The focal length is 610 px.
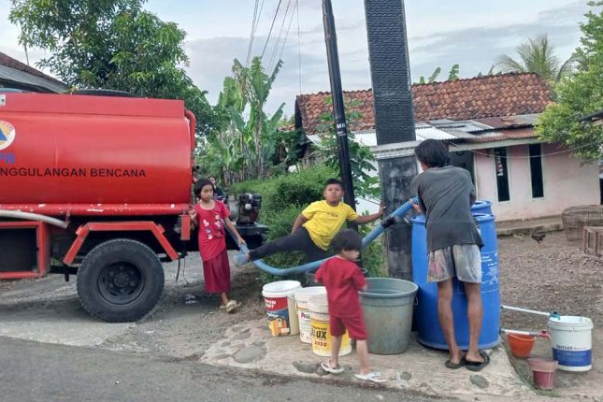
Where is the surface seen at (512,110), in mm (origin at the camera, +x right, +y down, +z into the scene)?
(6358, -2715, 18470)

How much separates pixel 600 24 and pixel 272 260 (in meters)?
12.1

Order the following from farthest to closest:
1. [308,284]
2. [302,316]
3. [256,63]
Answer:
1. [256,63]
2. [308,284]
3. [302,316]

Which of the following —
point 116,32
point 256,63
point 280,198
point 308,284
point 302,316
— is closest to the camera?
point 302,316

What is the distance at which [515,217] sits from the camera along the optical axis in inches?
680

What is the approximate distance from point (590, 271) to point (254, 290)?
6285mm

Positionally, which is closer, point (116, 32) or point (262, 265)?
point (262, 265)

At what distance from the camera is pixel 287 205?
25.9 feet

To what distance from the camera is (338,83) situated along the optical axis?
6630 millimetres

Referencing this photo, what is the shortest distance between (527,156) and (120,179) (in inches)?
531

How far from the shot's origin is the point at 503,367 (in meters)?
4.90

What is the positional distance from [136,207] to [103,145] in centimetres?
76

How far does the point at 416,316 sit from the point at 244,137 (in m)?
11.1

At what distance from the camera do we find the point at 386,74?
6.06 metres

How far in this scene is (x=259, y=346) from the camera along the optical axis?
543 centimetres

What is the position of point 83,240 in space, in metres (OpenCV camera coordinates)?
(-2.38, 0.43, 6.62)

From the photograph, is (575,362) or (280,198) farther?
(280,198)

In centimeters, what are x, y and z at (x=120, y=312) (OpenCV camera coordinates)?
(-197, 121, 658)

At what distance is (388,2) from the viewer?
20.0 ft

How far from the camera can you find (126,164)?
6610 mm

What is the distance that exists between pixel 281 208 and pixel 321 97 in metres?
11.1

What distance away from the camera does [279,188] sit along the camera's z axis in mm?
7958
